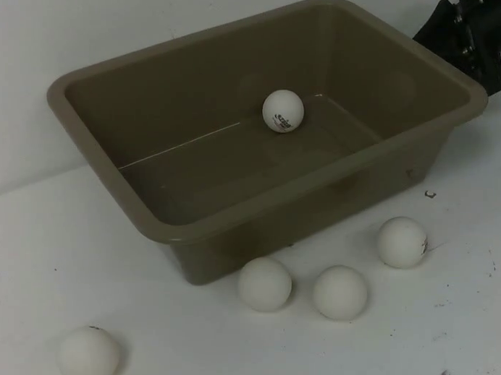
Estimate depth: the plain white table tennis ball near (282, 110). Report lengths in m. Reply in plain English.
About 0.616 metres.
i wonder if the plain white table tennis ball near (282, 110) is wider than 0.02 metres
yep
